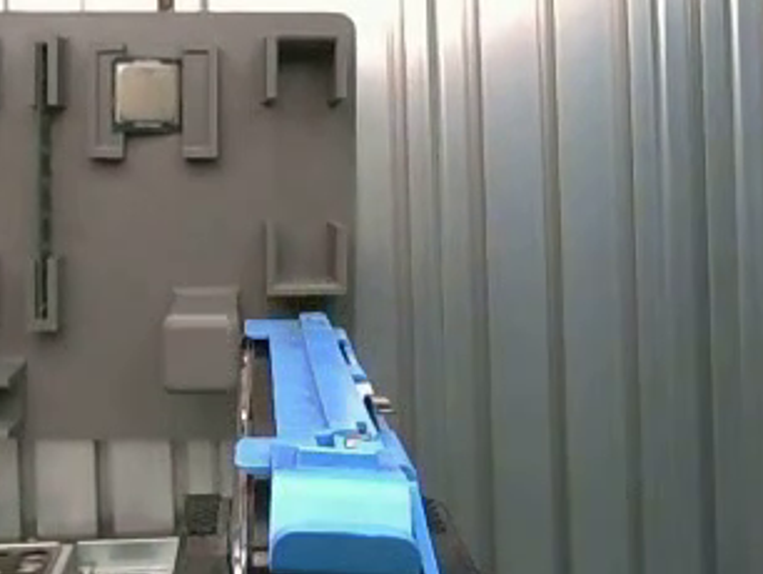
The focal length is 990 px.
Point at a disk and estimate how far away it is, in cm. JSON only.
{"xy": [327, 525], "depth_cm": 10.8}
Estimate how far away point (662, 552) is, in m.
0.516
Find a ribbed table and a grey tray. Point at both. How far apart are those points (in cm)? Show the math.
Ribbed table: at (664, 238), depth ≈ 52.0 cm
Grey tray: at (153, 290), depth ≈ 50.2 cm
Gap across the image ≈ 26.9 cm
Depth gap = 52.0 - 50.2 = 1.8 cm
Total distance = √(gap across the image² + depth gap²) = √(26.9² + 1.8²) = 27.0 cm
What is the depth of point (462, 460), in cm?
51.5
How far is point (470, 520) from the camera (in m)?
0.514
